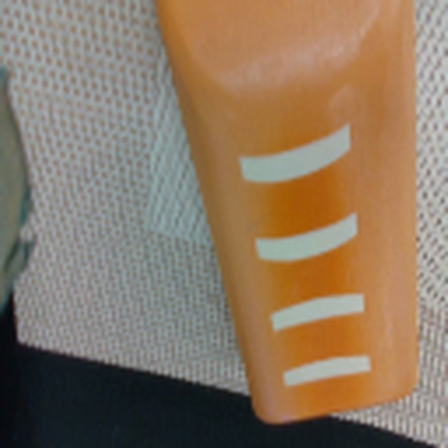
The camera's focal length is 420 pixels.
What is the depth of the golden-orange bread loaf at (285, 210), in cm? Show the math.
True size: about 4.4 cm
Edge pixels: (206, 211), (413, 209)
Apparent size = sqrt((413 - 206)^2 + (211 - 209)^2) = 207 px
Depth = focal length * true size / apparent size = 420 * 4.4 / 207 = 8.9 cm
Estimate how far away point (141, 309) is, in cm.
13.4
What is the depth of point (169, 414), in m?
0.15
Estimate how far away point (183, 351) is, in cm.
14.1
